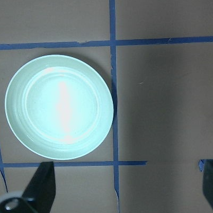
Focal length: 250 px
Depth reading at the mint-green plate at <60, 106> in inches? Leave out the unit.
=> 18.5
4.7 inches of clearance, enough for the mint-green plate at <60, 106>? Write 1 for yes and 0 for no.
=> 0
